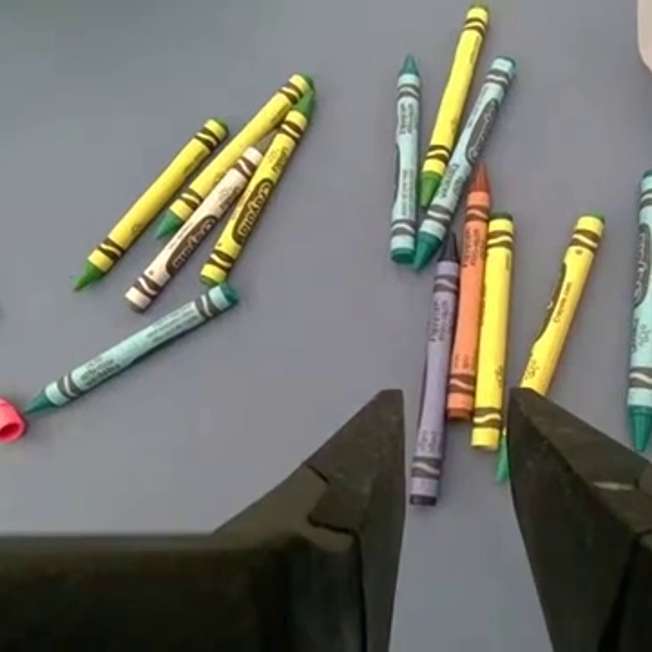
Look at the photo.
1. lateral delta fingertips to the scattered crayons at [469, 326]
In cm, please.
1.1 centimetres right
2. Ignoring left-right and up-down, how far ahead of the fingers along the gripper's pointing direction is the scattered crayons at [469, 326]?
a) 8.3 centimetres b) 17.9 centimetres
a
